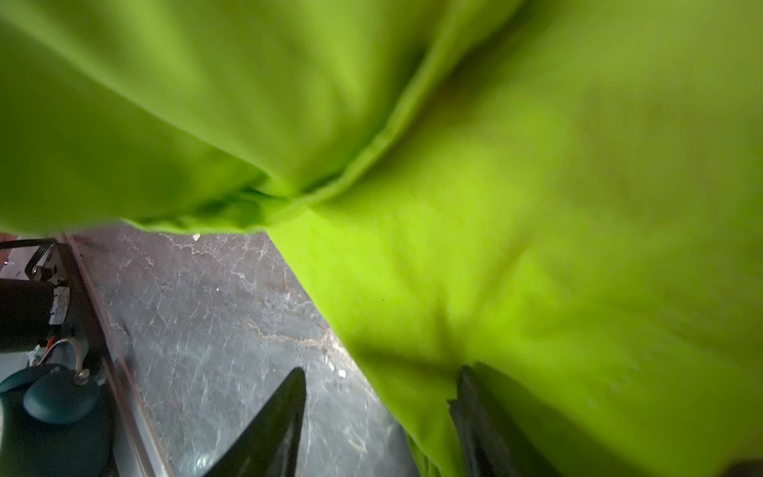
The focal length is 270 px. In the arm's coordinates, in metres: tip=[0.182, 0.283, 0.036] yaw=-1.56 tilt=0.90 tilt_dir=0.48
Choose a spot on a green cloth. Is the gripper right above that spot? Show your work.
Green cloth: pixel (541, 241)
Where the gripper would land: (392, 377)
Error right in the image ≈ 0.058 m
Error up in the image ≈ 0.044 m
Image right, in the arm's axes = (cos(yaw), sin(yaw)) = (cos(-1.56), sin(-1.56)) = (0.011, -1.000)
Image up, in the arm's axes = (-sin(yaw), cos(yaw)) = (1.000, 0.011)
Move = error right × image right + error up × image up = 0.058 × (0.011, -1.000) + 0.044 × (1.000, 0.011) = (0.045, -0.058) m
Target = tip + move = (0.182, 0.283) + (0.045, -0.058) = (0.227, 0.225) m
Distance to move = √(0.045² + (-0.058)²) = 0.073 m
Lined up (within 0.02 m)? 0.073 ≥ 0.02, so no
